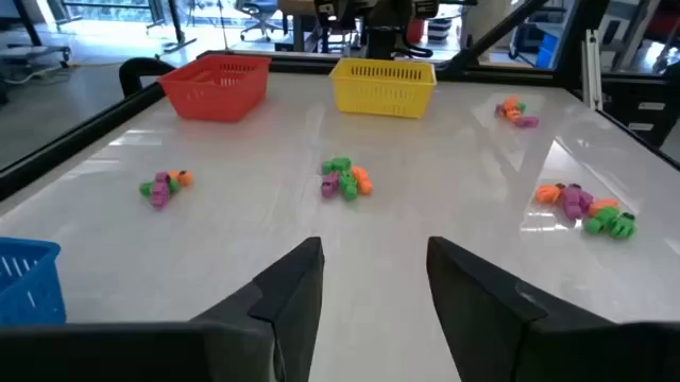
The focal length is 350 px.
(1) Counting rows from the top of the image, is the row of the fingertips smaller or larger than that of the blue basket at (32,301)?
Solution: smaller
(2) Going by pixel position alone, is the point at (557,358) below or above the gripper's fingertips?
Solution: below
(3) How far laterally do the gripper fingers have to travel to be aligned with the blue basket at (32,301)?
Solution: 0.17m to the left
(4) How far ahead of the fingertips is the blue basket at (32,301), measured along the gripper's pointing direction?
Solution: approximately 0.05m
